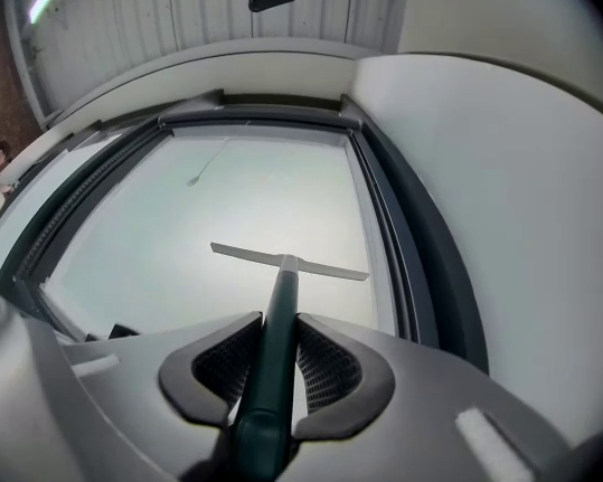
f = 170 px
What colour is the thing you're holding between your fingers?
It is dark green.

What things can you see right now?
I can see my gripper's two fingers, a squeegee-like tool, a window with a dark frame, smooth pale panels around it and a ribbed surface above.

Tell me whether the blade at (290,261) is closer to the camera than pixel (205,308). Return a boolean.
true

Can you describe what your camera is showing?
My gripper is holding a tool with a long handle and a thin, flat crosspiece at its end, in front of a pale, dark-framed window set in a light, curved surface.

